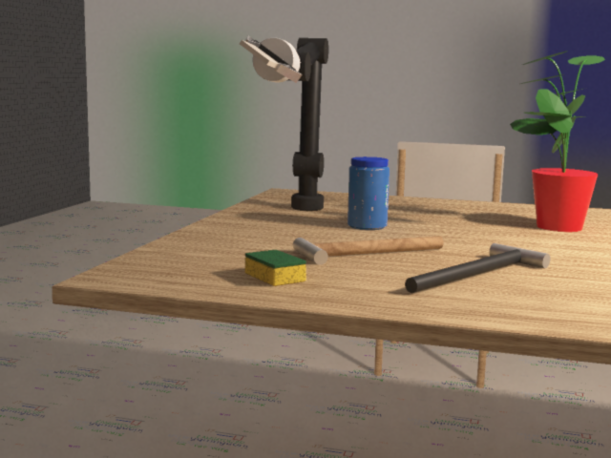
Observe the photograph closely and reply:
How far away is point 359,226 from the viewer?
67.48 inches

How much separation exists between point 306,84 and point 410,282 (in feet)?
2.67

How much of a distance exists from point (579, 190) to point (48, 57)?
200.50 inches

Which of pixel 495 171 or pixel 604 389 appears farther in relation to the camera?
pixel 495 171

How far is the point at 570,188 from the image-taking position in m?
1.71

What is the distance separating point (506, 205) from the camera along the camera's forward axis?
2.08 meters

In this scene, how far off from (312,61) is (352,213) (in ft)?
1.20

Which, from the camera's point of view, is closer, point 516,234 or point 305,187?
point 516,234

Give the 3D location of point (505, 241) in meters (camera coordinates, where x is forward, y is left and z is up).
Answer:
(1.630, -0.410, -0.026)

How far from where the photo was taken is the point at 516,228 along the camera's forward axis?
1774 millimetres

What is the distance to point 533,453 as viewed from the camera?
2413 mm

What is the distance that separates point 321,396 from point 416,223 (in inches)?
46.50

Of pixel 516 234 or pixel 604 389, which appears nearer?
pixel 516 234

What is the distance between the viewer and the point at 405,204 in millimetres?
2058

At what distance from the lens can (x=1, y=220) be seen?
18.269ft

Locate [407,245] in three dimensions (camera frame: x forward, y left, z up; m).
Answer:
(1.509, -0.193, -0.032)

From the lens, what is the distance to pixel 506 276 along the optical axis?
1354 millimetres
